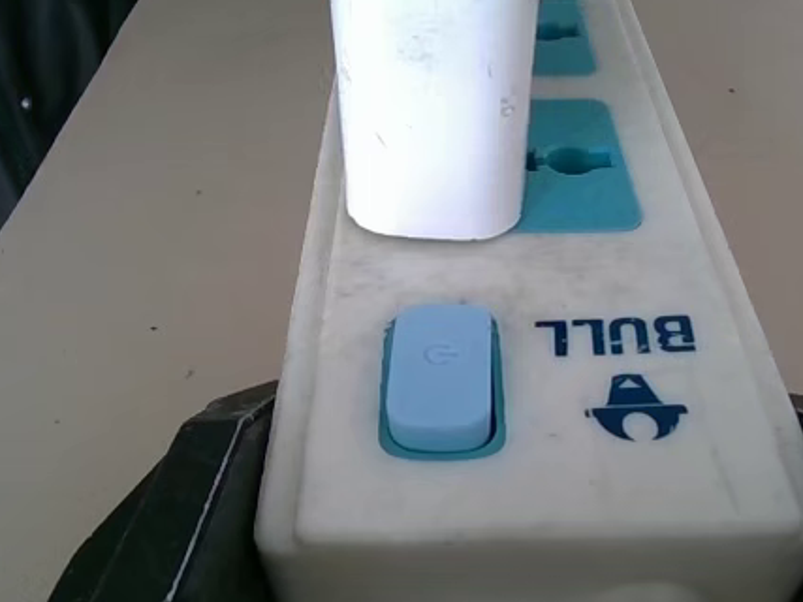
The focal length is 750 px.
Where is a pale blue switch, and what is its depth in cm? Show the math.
Location: (439, 377)
Opposite edges: (384, 380), (497, 380)
Span in pixels = 497 - 384 = 113 px
Real span ≈ 1.2 cm
Distance = focal length · real span / span in pixels = 750 · 1.2 / 113 = 8.0 cm
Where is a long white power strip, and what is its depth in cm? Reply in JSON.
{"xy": [525, 448], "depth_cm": 7.6}
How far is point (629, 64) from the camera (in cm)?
12.6
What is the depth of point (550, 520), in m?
0.071
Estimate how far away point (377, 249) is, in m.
0.096
